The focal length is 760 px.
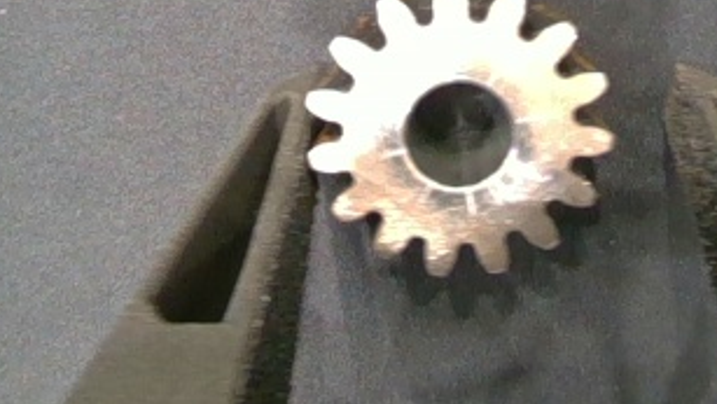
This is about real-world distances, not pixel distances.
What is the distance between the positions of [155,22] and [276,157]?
0.134 feet

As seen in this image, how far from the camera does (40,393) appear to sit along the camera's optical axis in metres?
0.153

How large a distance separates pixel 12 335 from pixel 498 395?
0.091 m

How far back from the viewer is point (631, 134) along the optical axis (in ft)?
0.410

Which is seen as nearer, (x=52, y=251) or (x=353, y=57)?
(x=353, y=57)

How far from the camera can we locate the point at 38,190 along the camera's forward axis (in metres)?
0.139

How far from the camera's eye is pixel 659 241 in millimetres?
131

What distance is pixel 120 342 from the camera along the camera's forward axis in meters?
0.078

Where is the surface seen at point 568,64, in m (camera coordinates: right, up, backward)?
(0.030, 0.020, -0.105)

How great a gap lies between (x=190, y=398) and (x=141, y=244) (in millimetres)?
73

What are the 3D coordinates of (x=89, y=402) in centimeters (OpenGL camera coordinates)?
(-2.4, -1.8, -7.3)

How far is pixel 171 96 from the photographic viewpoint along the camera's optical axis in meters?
0.131

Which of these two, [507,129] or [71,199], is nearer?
[507,129]

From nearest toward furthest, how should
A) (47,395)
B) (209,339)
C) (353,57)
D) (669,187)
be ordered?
(209,339) → (353,57) → (669,187) → (47,395)

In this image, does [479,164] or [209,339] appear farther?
[479,164]

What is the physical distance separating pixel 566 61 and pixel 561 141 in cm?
1.2

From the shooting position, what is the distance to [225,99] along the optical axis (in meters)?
0.130

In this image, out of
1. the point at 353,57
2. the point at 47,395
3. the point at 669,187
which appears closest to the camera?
the point at 353,57

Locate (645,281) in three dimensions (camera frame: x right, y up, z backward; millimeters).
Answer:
(51, -14, -134)

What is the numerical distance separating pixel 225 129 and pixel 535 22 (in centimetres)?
5.6

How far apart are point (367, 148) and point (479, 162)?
0.017m

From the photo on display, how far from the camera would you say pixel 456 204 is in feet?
0.354

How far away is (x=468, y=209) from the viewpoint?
0.354ft
